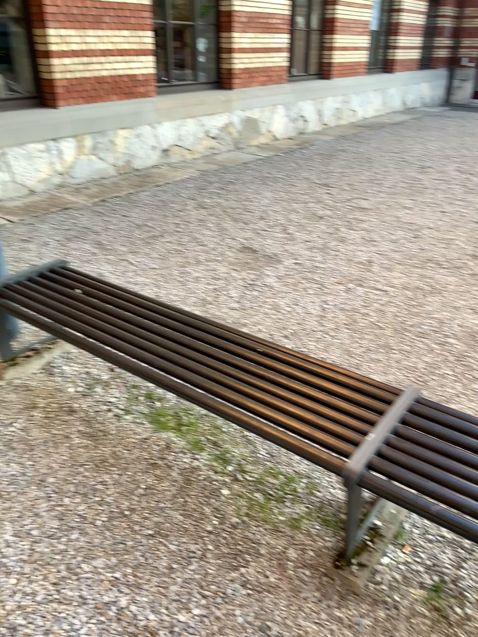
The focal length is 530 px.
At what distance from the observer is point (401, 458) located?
1.58 metres

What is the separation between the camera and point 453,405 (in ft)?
8.52

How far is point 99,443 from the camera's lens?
7.68 feet

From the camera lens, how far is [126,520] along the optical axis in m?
1.96

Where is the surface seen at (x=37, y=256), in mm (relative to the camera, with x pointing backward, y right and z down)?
(-4371, -1665, -459)

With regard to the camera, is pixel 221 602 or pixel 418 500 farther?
pixel 221 602

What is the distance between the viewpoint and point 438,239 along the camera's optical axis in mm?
4828

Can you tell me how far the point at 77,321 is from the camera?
92.6 inches

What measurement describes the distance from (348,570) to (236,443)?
2.47 ft

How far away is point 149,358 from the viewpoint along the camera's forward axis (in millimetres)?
2041

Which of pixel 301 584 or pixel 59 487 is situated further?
pixel 59 487

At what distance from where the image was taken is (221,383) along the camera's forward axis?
1.90 metres

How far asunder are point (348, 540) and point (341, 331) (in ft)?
5.48

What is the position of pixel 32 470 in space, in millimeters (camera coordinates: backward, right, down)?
(-2184, -853, 659)

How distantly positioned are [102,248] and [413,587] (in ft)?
11.8

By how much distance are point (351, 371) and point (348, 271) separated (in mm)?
1636

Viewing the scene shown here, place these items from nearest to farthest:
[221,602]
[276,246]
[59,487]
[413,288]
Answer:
[221,602] < [59,487] < [413,288] < [276,246]

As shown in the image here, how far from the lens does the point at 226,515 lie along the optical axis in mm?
1988

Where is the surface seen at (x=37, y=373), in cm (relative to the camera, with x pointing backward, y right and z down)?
(-282, -107, 33)

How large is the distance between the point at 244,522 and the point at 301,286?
222 centimetres

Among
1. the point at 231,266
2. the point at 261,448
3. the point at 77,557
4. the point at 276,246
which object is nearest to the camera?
the point at 77,557

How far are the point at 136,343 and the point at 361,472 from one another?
105 cm
